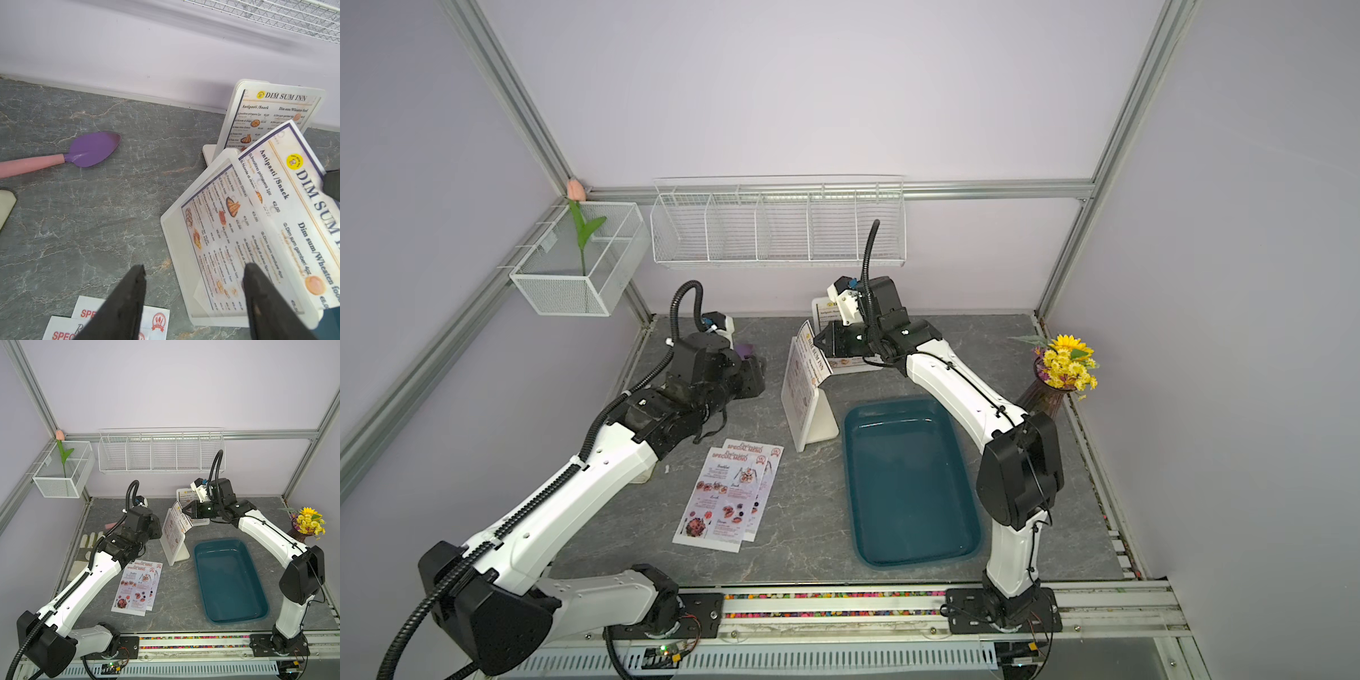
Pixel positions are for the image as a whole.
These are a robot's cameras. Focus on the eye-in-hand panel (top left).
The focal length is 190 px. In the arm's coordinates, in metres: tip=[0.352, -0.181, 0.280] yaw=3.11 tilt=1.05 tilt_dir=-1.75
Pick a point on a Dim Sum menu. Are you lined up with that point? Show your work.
Dim Sum menu: at (314, 211)
Going straight down, the gripper lands at: (150, 290)
Offset right in the image ≈ 0.109 m
Offset up in the image ≈ 0.046 m
Image right, in the arm's axes = (cos(yaw), sin(yaw)) = (cos(3.11), sin(3.11)) = (-1.000, 0.032)
Image up, in the arm's axes = (-sin(yaw), cos(yaw)) = (-0.032, -1.000)
Move = offset right × image right + offset up × image up = 0.109 × (-1.000, 0.032) + 0.046 × (-0.032, -1.000) = (-0.110, -0.043) m
Goal = tip + move = (0.352, -0.181) + (-0.110, -0.043) = (0.242, -0.224) m
Length of the move = √((-0.110)² + (-0.043)²) = 0.118 m
Lined up (within 0.02 m)? 0.118 ≥ 0.02, so no
